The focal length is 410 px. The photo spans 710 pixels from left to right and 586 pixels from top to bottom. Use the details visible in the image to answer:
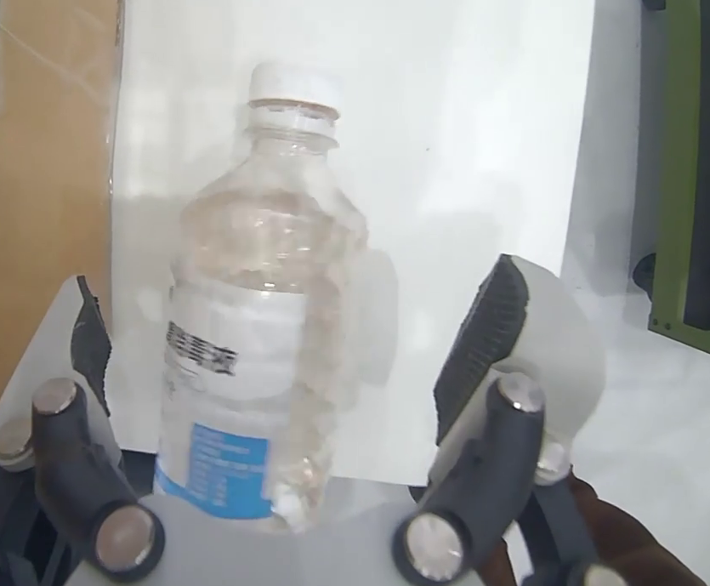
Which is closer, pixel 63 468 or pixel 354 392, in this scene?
pixel 63 468

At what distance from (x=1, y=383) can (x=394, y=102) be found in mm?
172

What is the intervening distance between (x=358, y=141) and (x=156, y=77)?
9.4 cm

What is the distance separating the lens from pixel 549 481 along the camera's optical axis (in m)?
0.081

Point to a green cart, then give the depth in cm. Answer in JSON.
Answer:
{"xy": [678, 85], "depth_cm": 64.1}

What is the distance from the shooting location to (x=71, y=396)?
0.232 feet

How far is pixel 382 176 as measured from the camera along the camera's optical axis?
17.0 centimetres

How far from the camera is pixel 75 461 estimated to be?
0.064 meters

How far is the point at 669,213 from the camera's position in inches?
26.79

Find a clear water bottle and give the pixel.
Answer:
[269, 289]

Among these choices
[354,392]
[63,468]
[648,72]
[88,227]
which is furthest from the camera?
[648,72]

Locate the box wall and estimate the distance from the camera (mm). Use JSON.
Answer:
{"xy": [39, 85], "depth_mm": 106}

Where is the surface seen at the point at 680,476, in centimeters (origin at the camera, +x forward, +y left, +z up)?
(89.6, -65.5, -37.0)

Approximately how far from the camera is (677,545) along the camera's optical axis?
0.906 meters

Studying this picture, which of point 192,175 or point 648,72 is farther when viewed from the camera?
point 648,72

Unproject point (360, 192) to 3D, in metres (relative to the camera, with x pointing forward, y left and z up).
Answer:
(0.171, -0.001, 0.042)

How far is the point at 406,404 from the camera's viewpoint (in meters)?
0.185

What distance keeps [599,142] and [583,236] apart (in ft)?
0.560

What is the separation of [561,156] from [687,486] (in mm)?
1037

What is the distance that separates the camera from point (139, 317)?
0.177 m
